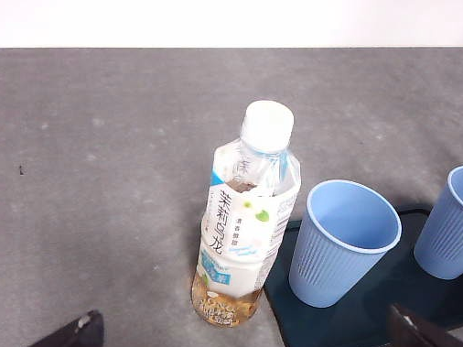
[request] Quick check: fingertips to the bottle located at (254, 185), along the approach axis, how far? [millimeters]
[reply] Estimated 147 millimeters.
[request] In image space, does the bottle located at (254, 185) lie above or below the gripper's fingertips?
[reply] In the picture, the bottle located at (254, 185) is above the gripper's fingertips.
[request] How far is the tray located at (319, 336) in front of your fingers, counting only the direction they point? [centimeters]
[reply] 22 centimeters more.
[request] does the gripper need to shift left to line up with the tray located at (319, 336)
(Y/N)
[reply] N.
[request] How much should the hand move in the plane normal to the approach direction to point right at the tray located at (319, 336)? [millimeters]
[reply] You'd move 67 millimeters to the right and 165 millimeters down.
